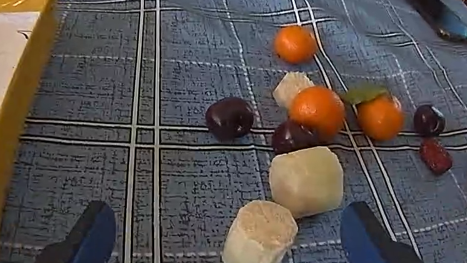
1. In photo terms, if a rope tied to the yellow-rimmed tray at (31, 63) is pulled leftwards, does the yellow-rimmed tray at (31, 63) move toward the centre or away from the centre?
away from the centre
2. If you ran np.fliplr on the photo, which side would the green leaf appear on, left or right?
left
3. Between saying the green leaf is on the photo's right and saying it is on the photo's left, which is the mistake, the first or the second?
the second
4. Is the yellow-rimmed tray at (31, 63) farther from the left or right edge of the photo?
right
